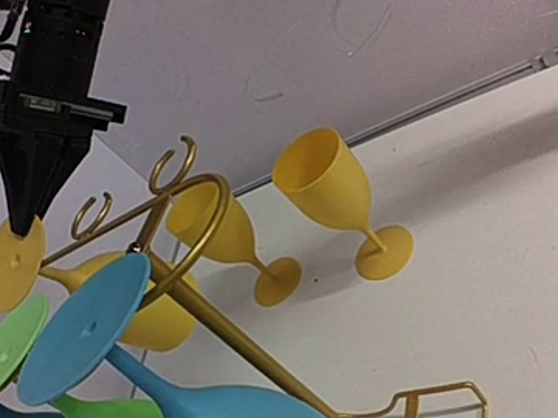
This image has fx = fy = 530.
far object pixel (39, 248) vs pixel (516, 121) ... Pixel (516, 121)
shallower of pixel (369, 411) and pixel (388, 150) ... Pixel (369, 411)
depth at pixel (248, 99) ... 0.803 m
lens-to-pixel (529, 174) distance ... 0.542 m
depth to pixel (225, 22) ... 0.709 m
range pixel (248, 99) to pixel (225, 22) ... 0.136 m
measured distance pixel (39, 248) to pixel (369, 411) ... 0.339 m
